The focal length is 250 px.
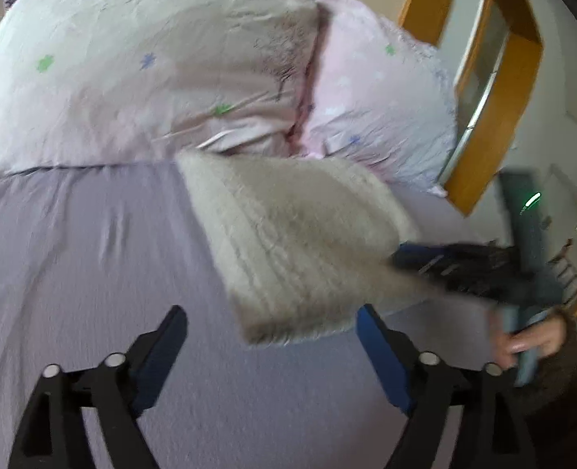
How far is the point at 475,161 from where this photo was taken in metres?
1.402

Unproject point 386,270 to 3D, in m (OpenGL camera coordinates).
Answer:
(0.080, -0.029, -0.194)

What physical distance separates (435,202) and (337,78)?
0.393 meters

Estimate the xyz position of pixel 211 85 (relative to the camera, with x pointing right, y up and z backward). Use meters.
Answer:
(-0.089, 0.180, -0.255)

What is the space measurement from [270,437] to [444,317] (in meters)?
0.223

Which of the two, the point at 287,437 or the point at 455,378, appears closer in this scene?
the point at 455,378

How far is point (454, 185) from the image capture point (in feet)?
5.115

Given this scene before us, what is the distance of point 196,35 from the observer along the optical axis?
0.682ft

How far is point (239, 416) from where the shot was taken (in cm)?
11.0

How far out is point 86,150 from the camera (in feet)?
0.687

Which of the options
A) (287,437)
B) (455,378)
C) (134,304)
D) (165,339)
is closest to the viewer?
(455,378)

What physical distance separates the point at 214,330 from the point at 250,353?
2.7cm

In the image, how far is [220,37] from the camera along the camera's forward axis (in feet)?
0.737

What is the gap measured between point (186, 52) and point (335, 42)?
0.262 m

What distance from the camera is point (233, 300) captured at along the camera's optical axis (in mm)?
124

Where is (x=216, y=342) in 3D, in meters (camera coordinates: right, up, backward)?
(-0.044, -0.067, -0.142)

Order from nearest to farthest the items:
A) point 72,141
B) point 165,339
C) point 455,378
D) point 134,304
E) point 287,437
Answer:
point 455,378
point 165,339
point 287,437
point 134,304
point 72,141

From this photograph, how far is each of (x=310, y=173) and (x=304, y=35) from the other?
0.801ft

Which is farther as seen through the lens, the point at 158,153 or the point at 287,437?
the point at 158,153

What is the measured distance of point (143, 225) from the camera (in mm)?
193

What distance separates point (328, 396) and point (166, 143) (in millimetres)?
305

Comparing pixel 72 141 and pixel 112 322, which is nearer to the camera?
pixel 112 322

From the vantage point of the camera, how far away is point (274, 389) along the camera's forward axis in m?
0.130
